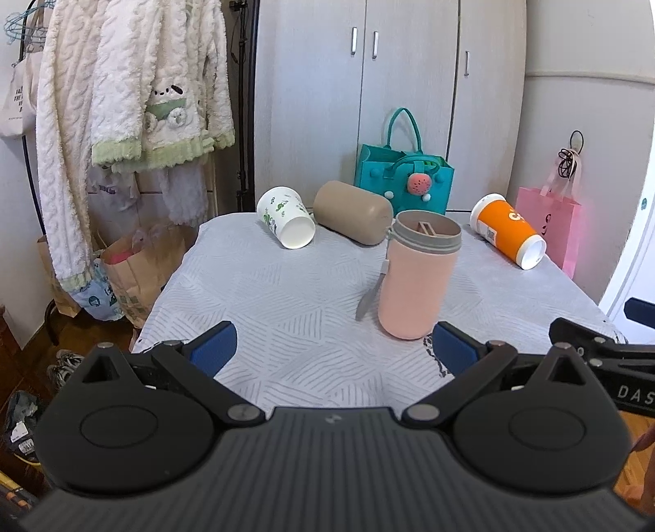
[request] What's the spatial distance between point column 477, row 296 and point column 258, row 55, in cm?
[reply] Approximately 91.6 cm.
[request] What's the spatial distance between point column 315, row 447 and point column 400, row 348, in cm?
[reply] Approximately 24.0 cm.
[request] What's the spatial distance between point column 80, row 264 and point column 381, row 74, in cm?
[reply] Approximately 110.0 cm.
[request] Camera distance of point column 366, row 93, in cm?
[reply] Approximately 91.7 cm.
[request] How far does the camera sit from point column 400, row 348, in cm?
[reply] Approximately 27.4 cm.
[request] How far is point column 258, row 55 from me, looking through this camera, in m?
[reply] Approximately 0.804 m.
